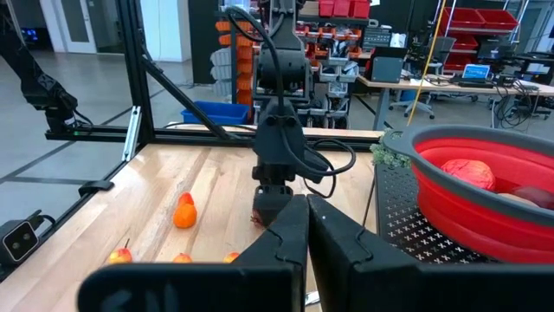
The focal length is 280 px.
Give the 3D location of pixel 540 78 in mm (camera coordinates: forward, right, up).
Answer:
(3721, 3567, 1060)

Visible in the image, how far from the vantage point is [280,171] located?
42.3cm

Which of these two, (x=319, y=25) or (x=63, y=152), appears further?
(x=63, y=152)

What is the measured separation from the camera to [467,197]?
0.740 ft

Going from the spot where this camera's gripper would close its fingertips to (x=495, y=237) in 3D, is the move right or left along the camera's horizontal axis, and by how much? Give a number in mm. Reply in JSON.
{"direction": "right", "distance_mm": 180}

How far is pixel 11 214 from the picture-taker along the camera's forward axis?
1756 millimetres

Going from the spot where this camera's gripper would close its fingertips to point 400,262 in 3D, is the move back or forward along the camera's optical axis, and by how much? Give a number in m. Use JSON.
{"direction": "back", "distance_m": 0.054}

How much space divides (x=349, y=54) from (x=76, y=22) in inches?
227.15

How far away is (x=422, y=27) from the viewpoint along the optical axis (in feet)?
15.36

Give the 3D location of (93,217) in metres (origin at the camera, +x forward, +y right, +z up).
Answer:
(0.493, -0.333, -0.110)

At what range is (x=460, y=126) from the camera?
0.36m

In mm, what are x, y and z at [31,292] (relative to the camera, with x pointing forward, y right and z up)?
(358, -322, -177)

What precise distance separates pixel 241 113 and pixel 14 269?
91.29 inches

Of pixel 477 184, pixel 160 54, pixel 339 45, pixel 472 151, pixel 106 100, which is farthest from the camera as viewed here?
pixel 160 54

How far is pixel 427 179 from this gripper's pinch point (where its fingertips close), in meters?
0.20

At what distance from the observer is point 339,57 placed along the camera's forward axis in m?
2.28

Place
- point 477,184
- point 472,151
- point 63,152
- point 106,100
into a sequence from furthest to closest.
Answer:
1. point 106,100
2. point 63,152
3. point 472,151
4. point 477,184

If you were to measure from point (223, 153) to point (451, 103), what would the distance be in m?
4.92

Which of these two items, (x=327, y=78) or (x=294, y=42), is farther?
(x=327, y=78)

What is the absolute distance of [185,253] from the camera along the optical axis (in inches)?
16.98

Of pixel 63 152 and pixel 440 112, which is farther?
pixel 440 112

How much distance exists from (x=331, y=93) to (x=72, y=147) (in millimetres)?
2526

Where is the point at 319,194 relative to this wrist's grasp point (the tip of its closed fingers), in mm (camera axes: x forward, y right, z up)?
(489, 79, -63)

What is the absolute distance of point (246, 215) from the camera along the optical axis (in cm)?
52.3

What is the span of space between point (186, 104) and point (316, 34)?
1.86m

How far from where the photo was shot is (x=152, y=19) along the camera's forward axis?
504.9 cm

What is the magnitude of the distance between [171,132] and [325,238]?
82.3 centimetres
